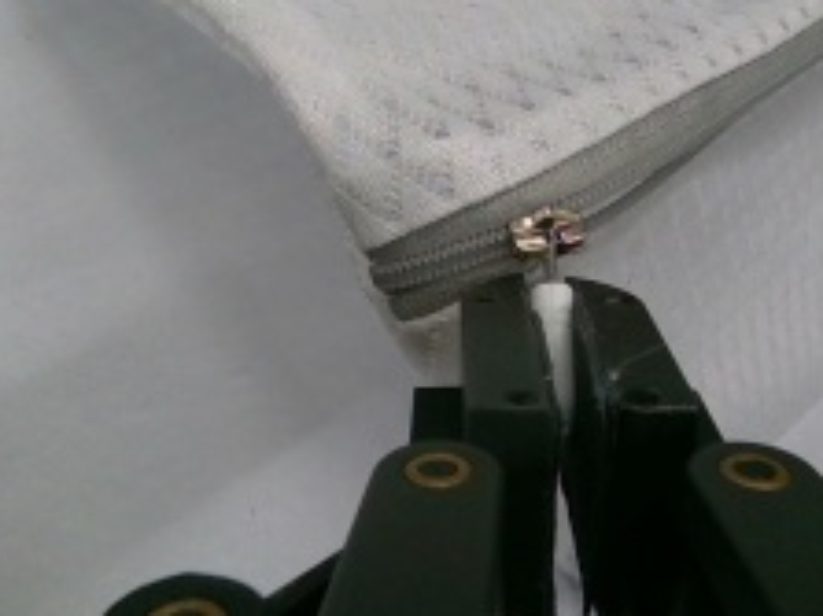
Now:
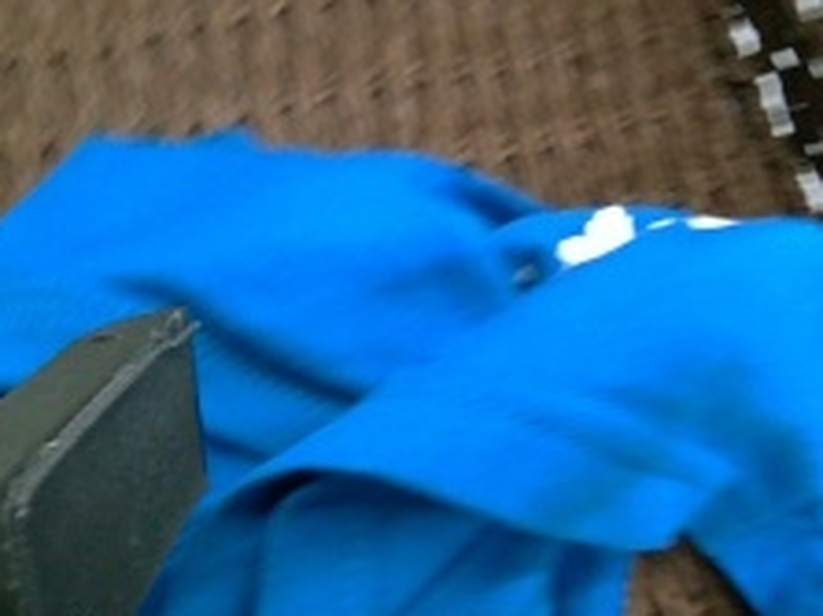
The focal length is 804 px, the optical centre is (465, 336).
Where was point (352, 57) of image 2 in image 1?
out of view
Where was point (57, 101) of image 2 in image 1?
out of view
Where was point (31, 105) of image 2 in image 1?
out of view
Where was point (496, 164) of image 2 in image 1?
out of view
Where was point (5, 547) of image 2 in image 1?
on the gripper
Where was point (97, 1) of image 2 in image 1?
out of view
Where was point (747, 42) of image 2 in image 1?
out of view
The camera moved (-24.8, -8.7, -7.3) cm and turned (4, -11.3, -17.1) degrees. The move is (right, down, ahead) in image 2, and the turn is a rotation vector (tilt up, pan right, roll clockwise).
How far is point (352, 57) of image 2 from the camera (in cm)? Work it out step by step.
Match in image 1: out of view, so can't triangulate
Depth by eye ≈ 21.5 cm
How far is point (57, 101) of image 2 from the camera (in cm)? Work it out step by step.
Match in image 1: out of view, so can't triangulate
Depth by eye ≈ 19.4 cm
